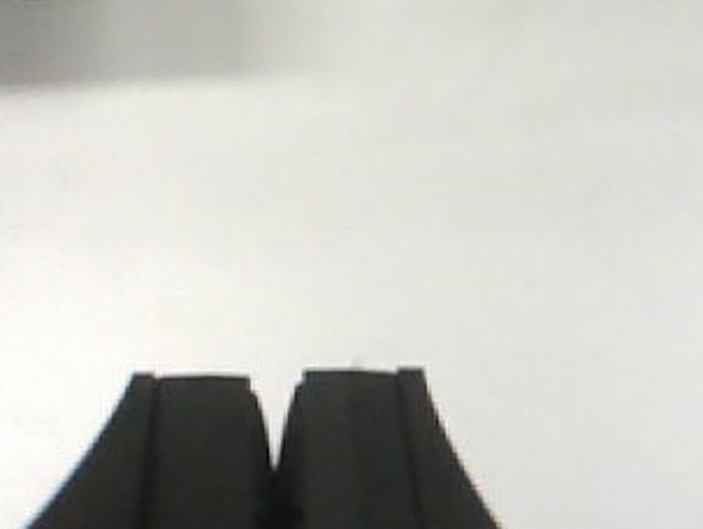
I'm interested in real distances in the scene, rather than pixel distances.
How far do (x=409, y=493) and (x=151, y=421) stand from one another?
2.4 cm

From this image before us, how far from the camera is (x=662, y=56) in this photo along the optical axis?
591mm

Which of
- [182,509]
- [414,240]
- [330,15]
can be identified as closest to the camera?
[182,509]

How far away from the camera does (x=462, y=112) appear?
1.874 feet

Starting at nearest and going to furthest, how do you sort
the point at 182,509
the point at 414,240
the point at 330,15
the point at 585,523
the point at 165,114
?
the point at 182,509 < the point at 585,523 < the point at 414,240 < the point at 165,114 < the point at 330,15

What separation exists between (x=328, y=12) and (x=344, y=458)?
0.548 metres

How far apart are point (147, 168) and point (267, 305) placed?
104mm

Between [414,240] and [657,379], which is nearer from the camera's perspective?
[657,379]

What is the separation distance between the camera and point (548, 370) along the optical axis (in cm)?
48.1

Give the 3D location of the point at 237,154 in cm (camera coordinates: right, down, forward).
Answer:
(-5.6, -5.4, 55.9)

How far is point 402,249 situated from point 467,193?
45 millimetres

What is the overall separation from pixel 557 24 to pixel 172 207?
23.0 centimetres

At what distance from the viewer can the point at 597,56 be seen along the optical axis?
594 millimetres

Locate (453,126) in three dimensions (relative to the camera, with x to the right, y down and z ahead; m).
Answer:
(0.050, -0.068, 0.566)

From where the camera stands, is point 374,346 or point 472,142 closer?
point 374,346

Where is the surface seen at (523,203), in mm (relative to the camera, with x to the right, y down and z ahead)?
(79, -29, 535)

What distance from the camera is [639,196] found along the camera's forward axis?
0.535 m

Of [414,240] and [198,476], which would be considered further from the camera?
[414,240]

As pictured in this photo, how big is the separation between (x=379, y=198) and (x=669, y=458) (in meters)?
0.171

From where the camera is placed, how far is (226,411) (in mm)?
103

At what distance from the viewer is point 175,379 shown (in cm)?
10.8

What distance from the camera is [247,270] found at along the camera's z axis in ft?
1.689

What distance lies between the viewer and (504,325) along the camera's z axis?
1.622 ft
